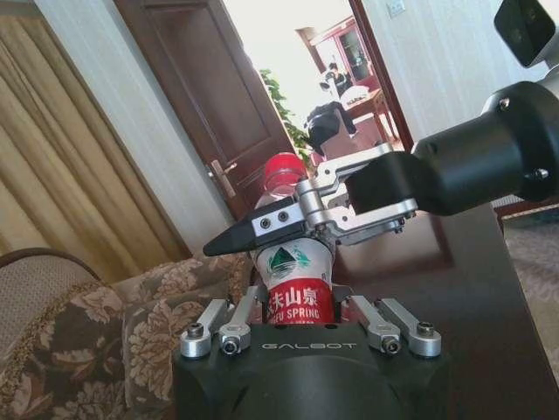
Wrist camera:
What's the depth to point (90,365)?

It's about 118.6 cm away.

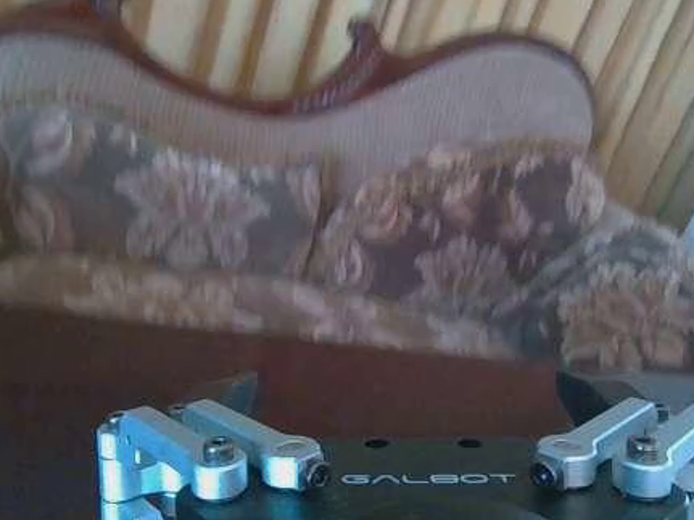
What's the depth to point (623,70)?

It's about 240.2 cm away.

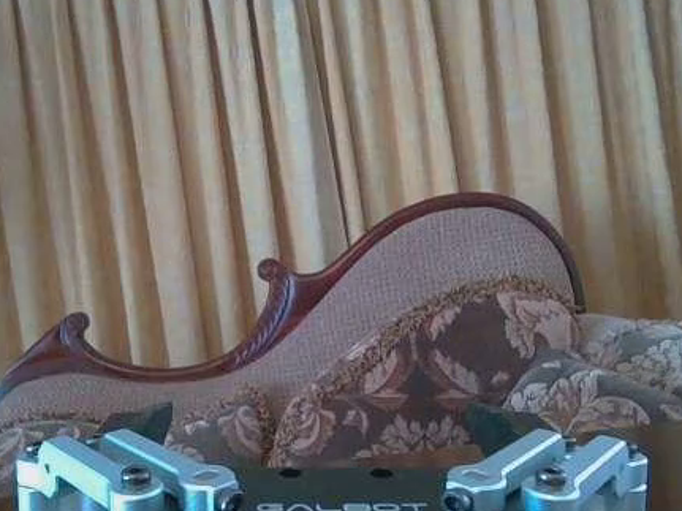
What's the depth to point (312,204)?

It's about 212.0 cm away.

